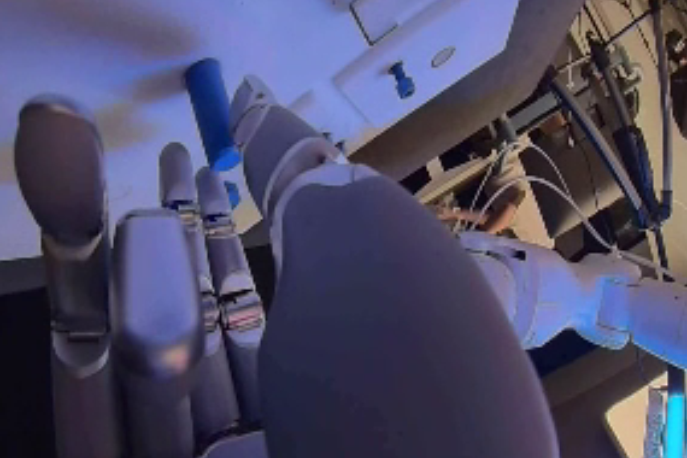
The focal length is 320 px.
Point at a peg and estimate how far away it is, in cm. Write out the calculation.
Pixel: (210, 109)
Edges: (199, 60), (226, 170)
Apparent span = sqrt((226 - 199)^2 + (170 - 60)^2) = 113 px
Actual span: about 4.4 cm
Depth = focal length * actual span / apparent span = 320 * 4.4 / 113 = 12.5 cm
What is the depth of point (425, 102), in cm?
32.2
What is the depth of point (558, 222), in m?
1.16
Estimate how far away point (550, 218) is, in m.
1.19
